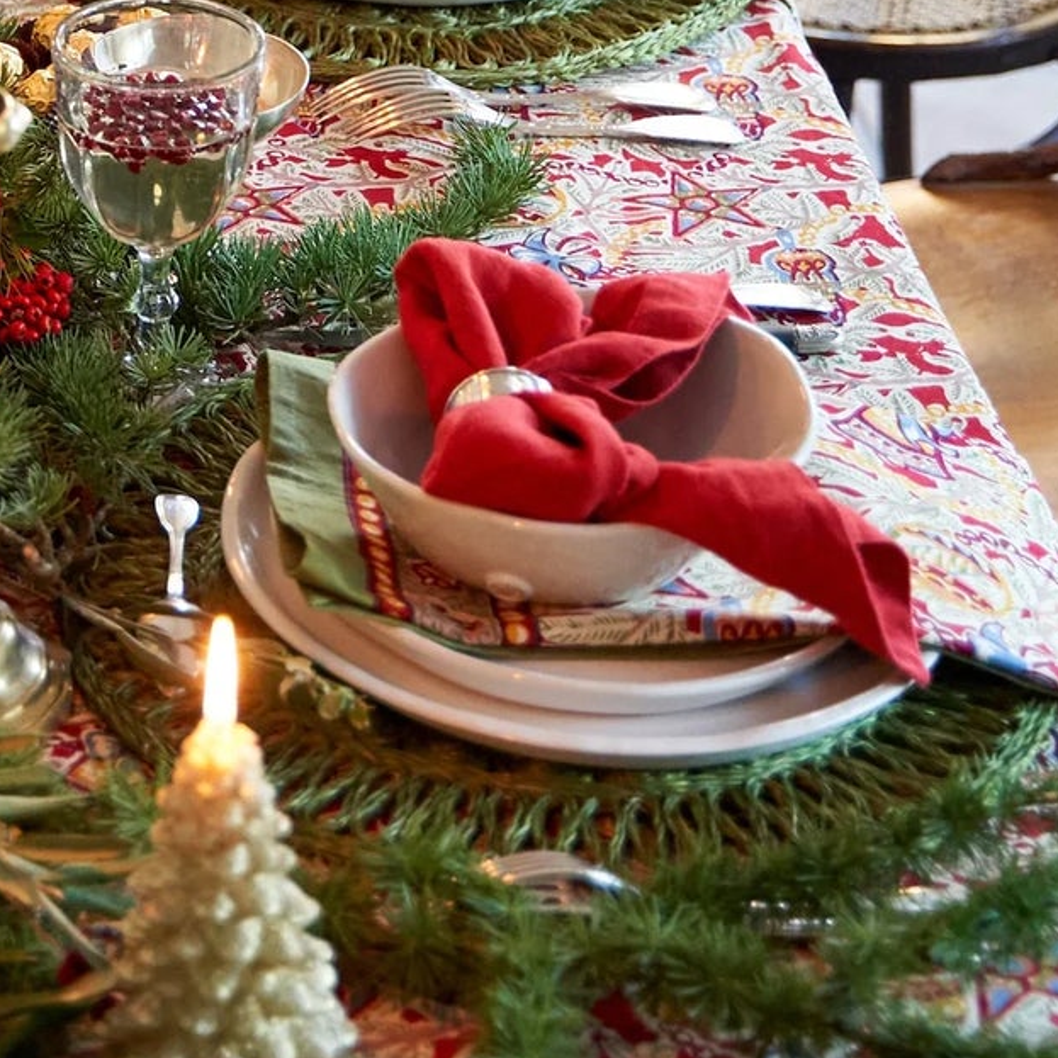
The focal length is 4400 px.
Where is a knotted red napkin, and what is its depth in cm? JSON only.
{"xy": [590, 438], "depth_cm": 167.7}
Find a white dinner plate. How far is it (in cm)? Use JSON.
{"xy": [529, 720], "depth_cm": 165.2}
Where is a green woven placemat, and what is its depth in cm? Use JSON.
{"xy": [408, 29], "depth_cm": 218.3}
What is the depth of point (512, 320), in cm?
180.4
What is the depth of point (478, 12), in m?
2.199
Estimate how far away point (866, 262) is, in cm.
195.0
